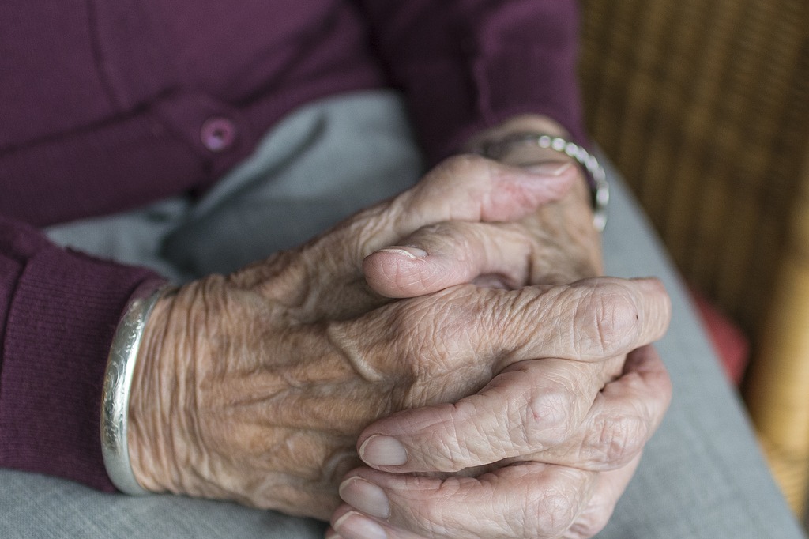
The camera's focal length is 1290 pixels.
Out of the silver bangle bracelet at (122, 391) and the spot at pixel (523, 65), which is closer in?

the silver bangle bracelet at (122, 391)

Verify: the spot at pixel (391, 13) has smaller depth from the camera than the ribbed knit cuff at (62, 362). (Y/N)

N

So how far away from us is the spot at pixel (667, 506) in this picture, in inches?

16.7 inches

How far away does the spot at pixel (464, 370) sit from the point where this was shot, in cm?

37.8 centimetres

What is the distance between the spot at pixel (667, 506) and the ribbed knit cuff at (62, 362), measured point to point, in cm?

20.2 centimetres

